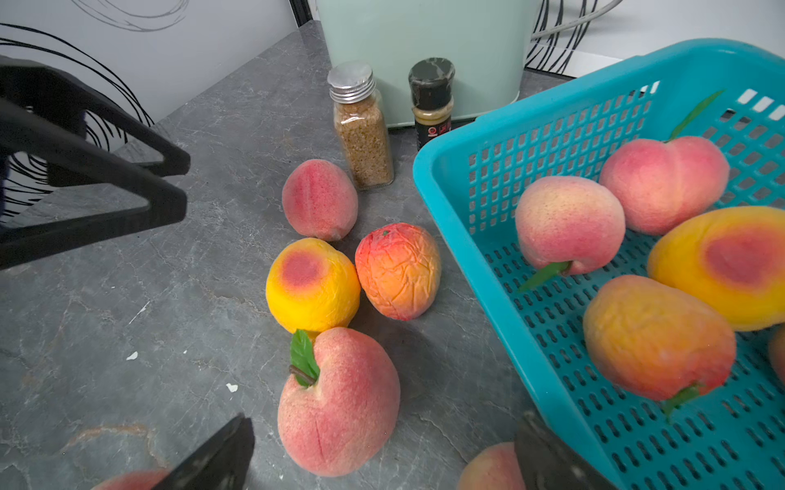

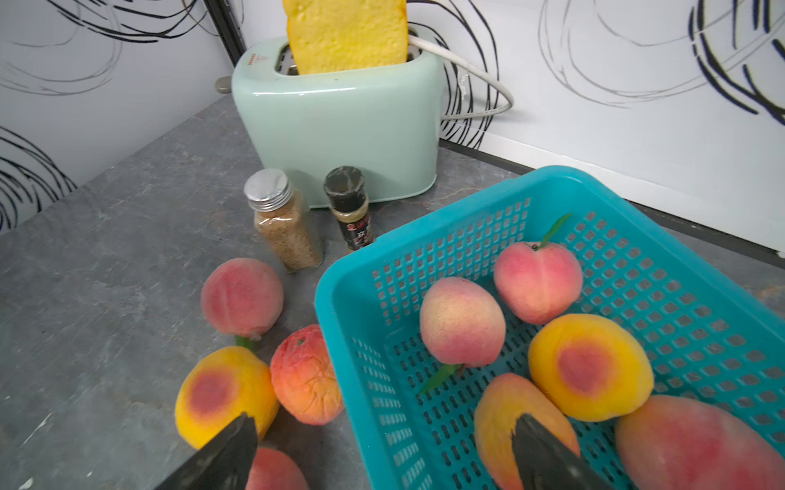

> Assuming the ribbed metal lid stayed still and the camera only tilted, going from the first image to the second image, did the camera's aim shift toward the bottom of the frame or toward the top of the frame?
toward the top of the frame
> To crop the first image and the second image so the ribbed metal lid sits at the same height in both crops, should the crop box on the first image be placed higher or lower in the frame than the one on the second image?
higher
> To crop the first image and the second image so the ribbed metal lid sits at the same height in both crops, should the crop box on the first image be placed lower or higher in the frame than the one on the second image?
higher
